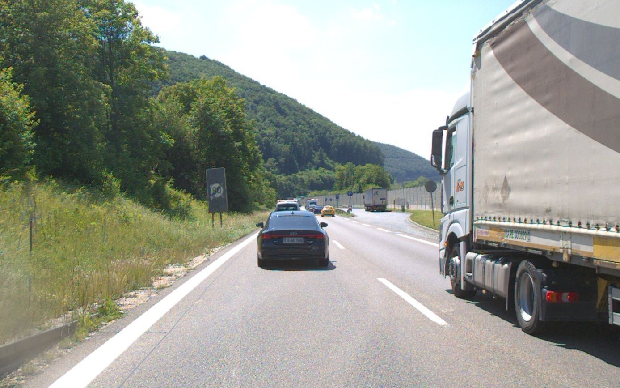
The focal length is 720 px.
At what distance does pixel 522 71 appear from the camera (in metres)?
9.38

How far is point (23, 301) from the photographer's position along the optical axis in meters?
10.4

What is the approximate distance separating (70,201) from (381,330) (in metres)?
22.5

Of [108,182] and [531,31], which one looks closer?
[531,31]

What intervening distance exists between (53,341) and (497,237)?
6.17 metres

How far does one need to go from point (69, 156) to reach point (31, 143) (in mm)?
6309

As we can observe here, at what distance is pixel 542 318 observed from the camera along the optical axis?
888 cm

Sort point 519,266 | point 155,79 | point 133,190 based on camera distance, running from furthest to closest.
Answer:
point 155,79, point 133,190, point 519,266

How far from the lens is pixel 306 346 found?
26.7 feet

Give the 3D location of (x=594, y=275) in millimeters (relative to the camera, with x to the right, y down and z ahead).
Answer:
(3192, 871, 8261)

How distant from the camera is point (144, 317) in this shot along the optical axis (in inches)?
397

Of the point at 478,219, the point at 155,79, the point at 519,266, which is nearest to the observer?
the point at 519,266

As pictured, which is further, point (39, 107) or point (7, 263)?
point (39, 107)

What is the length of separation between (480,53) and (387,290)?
4574 millimetres

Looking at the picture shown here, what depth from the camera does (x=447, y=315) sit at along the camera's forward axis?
34.8 feet

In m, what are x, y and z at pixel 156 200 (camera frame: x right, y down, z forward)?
(-9.39, 0.39, 43.71)

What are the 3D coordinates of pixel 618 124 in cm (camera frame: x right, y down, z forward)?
(288, -62, 689)

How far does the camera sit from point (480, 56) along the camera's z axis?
37.6ft

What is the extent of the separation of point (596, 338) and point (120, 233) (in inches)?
822

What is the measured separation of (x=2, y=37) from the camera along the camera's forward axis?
114 ft

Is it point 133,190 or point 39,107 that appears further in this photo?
point 133,190

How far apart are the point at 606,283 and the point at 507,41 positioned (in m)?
3.48

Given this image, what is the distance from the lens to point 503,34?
9923mm
